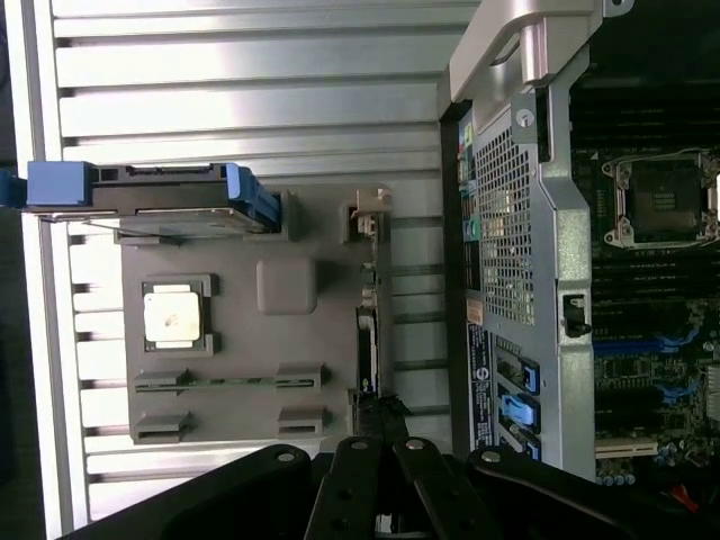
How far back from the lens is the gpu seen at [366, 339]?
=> approx. 11.4 inches
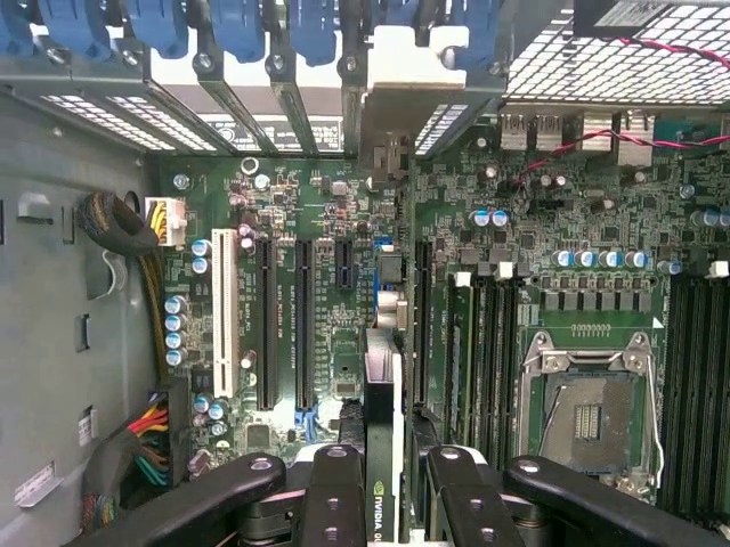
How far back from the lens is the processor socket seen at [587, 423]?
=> approx. 9.8 inches
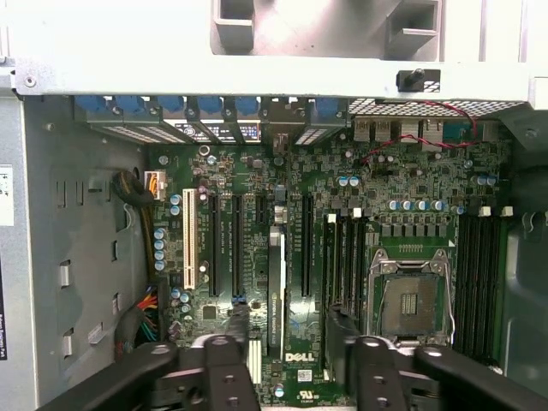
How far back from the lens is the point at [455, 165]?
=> approx. 11.9 inches
